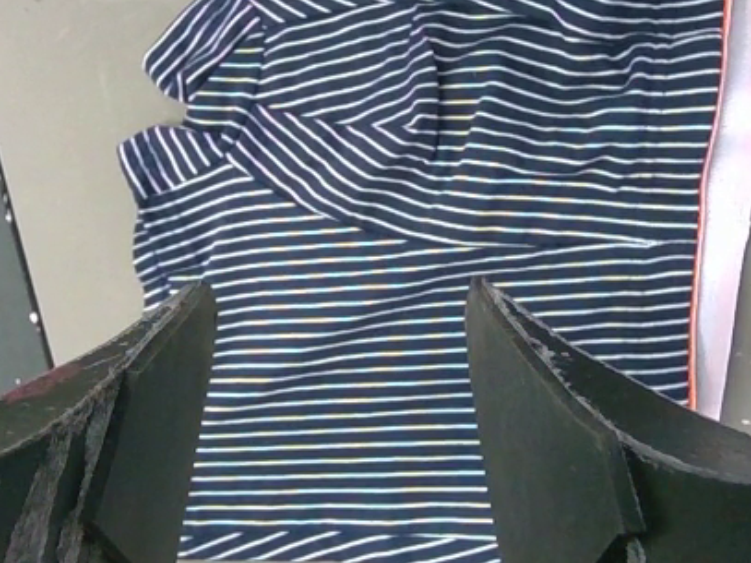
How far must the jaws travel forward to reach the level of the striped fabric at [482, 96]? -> approx. 13.8 cm
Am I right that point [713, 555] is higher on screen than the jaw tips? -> no
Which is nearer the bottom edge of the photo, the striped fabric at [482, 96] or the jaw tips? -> the jaw tips
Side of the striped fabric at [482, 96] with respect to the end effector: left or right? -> right
